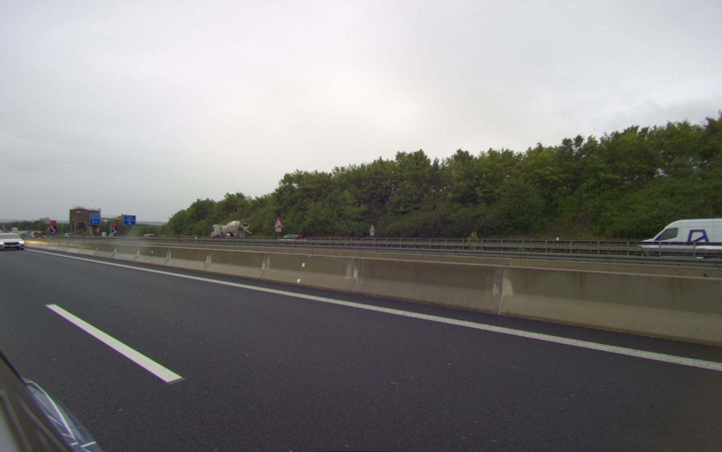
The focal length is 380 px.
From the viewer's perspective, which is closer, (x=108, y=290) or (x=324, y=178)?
(x=108, y=290)

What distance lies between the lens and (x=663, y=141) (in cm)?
3985

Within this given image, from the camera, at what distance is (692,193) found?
33.3 meters

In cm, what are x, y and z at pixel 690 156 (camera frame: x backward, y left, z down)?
(-3724, -3328, -653)

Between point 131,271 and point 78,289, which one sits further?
point 131,271

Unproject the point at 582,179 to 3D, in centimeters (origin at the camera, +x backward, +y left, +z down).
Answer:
(-4306, -2603, -498)

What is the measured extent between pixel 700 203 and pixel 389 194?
117 feet

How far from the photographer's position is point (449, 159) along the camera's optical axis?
203ft

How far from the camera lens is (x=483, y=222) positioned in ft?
143

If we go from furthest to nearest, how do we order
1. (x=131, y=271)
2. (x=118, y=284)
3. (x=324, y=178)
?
(x=324, y=178)
(x=131, y=271)
(x=118, y=284)

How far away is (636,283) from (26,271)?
800 inches

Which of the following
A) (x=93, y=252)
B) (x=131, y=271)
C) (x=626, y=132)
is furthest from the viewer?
(x=626, y=132)

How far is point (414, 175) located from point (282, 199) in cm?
3265

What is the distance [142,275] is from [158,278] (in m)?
1.63

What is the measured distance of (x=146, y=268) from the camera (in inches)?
616

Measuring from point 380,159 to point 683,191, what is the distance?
128 feet

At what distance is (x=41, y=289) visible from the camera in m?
10.2

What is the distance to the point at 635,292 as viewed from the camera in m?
5.30

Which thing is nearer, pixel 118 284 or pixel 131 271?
pixel 118 284

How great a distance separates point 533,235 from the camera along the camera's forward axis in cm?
4117

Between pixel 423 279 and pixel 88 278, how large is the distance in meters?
11.1

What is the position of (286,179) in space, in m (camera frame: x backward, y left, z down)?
(-78.35, 14.37, -9.17)

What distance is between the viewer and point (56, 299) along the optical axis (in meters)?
8.56
